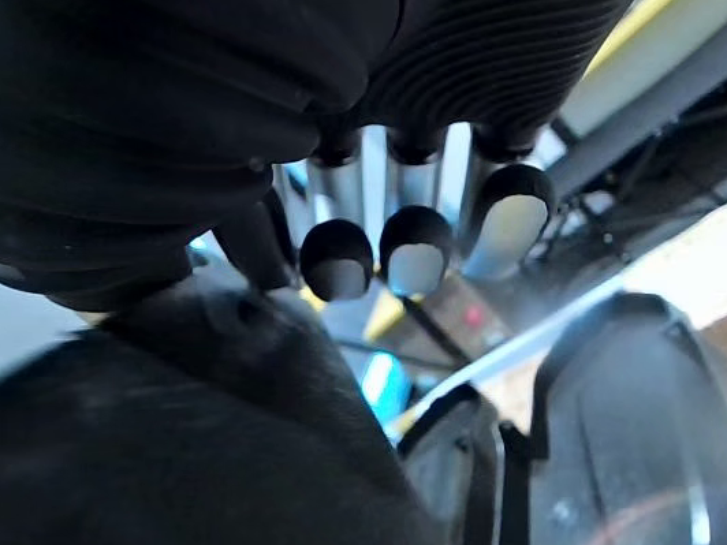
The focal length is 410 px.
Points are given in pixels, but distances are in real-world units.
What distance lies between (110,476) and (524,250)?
10.7 centimetres

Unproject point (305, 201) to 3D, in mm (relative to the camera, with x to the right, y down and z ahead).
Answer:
(-16, -19, 114)

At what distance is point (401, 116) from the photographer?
0.273ft

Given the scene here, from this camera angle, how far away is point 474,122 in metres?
0.087

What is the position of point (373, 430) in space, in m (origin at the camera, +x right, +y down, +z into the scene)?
(0.003, 0.037, 0.097)

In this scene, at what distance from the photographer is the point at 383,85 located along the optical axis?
0.242 ft

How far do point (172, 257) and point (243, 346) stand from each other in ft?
0.086

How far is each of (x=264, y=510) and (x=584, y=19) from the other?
0.092 meters

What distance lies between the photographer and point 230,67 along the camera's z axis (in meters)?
0.050

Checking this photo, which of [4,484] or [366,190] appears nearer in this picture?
[4,484]

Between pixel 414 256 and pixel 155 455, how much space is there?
0.073 meters

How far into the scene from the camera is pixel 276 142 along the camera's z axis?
0.204 ft

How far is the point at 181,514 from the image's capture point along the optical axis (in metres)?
0.064

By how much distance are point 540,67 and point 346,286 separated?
0.067 metres

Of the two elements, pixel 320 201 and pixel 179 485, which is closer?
pixel 179 485

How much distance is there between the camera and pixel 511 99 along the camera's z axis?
7.8 cm

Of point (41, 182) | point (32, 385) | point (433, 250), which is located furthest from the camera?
point (433, 250)

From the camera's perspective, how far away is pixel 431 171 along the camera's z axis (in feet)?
0.345

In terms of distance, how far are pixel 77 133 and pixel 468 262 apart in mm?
97

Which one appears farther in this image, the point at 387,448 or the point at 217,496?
the point at 387,448

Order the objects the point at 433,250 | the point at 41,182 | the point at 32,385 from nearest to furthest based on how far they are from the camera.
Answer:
the point at 41,182, the point at 32,385, the point at 433,250

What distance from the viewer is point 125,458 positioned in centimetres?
6.8

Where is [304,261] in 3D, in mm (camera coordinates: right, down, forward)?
(-15, -3, 109)
